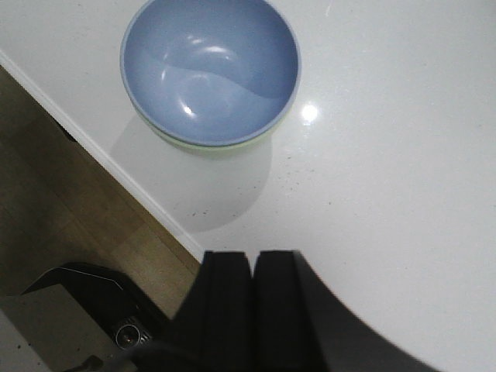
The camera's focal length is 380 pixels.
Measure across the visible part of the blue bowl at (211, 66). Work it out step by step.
Physical span ≈ 13.2 cm
Edge pixels: (122, 73), (298, 73)
Span in pixels = 298 − 122 = 176 px
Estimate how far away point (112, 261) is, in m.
1.022
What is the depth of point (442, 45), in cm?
40.2
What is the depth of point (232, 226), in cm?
31.8
